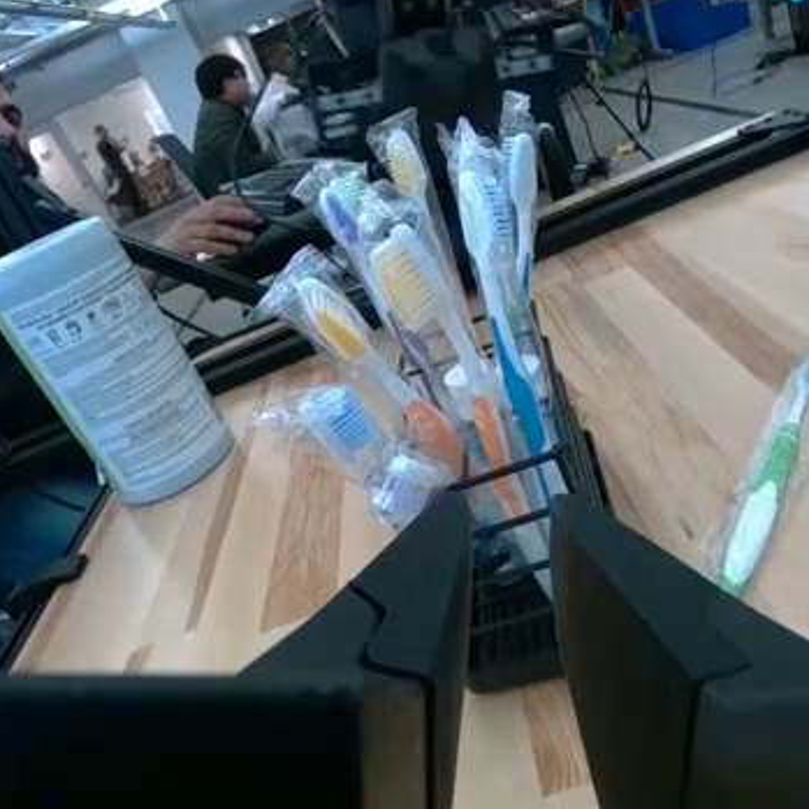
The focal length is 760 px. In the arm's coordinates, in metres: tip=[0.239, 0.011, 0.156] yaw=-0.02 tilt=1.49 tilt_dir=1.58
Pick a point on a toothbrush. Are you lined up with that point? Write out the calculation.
Toothbrush: pixel (337, 321)
Where the gripper would land if lowered straight down: below the picture
Offset right in the picture ~ -0.046 m
Offset up in the picture ~ 0.130 m
Picture right, in the arm's axes = (cos(yaw), sin(yaw)) = (cos(-0.02), sin(-0.02)) = (1.000, -0.020)
Picture up, in the arm's axes = (-sin(yaw), cos(yaw)) = (0.020, 1.000)
Move = offset right * picture right + offset up * picture up = -0.046 * (1.000, -0.020) + 0.130 * (0.020, 1.000) = (-0.043, 0.131) m
New position = tip + move = (0.239, 0.011) + (-0.043, 0.131) = (0.196, 0.142) m
Length of the move = sqrt((-0.043)**2 + 0.131**2) = 0.138 m
Lined up (within 0.02 m)? 0.138 >= 0.02, so no
